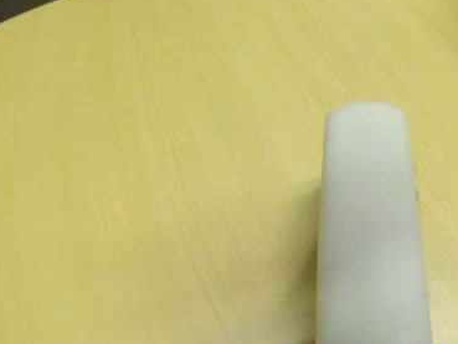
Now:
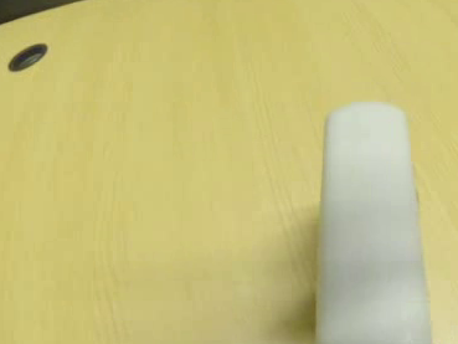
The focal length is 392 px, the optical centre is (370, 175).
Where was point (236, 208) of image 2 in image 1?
[162, 307]
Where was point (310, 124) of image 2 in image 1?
[239, 163]
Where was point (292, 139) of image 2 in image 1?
[217, 191]
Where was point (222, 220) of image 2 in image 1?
[150, 327]
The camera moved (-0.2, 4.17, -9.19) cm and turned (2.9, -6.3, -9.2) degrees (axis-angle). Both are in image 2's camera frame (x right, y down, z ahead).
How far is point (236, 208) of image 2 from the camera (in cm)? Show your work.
Same point in image 1: (162, 307)
Lens distortion: too large to triangulate
Depth by eye: about 26.9 cm
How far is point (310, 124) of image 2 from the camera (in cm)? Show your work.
Same point in image 1: (239, 163)
Lens distortion: too large to triangulate
Depth by eye: about 32.6 cm
